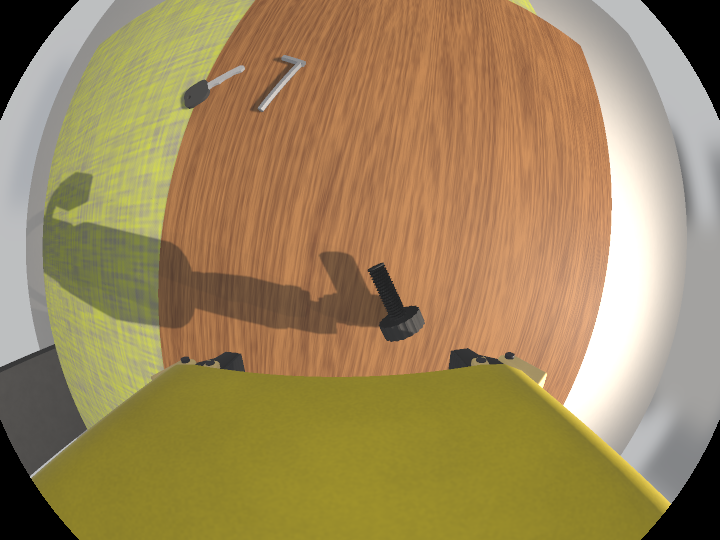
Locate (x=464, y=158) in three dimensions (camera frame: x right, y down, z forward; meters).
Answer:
(0.066, -0.070, 0.132)

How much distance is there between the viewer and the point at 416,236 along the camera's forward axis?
0.449ft

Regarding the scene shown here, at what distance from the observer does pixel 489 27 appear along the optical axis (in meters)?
0.118

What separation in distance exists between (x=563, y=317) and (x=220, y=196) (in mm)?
268

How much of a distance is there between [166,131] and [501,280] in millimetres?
271

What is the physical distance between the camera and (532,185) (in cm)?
13.4

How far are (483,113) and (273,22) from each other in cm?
18.6

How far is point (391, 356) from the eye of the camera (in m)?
0.144

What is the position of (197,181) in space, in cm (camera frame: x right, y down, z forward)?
(-11.0, -6.0, 13.0)

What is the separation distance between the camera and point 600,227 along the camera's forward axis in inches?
5.44

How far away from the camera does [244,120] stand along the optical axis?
12.7 cm

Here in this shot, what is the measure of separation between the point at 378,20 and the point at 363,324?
231mm

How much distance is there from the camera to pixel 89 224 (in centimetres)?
13.0

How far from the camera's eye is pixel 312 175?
0.132 metres
